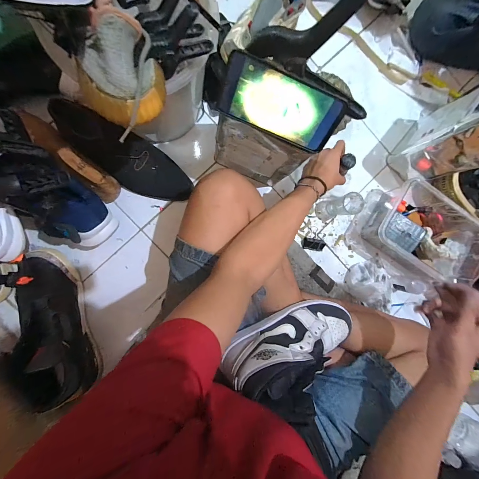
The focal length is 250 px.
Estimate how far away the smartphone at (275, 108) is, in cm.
34.1
